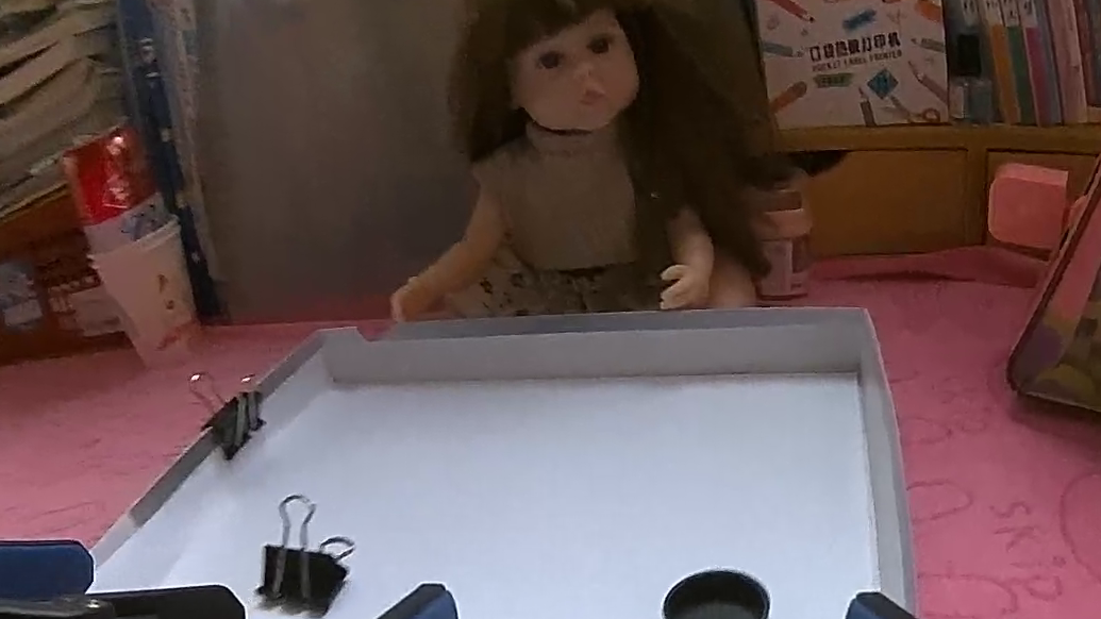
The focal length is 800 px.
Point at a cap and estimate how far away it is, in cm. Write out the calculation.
Position in the image: (717, 617)
Edges: (663, 618), (768, 618)
Size in the image = 768 - 663 = 105 px
True size ≈ 3.4 cm
Distance = focal length × true size / size in the image = 800 × 3.4 / 105 = 25.9 cm
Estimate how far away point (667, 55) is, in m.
0.40
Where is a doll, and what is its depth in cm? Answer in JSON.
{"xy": [563, 157], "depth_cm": 42.0}
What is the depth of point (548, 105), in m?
0.40
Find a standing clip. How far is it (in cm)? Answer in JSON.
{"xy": [304, 572], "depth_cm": 27.4}
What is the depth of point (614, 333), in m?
0.39
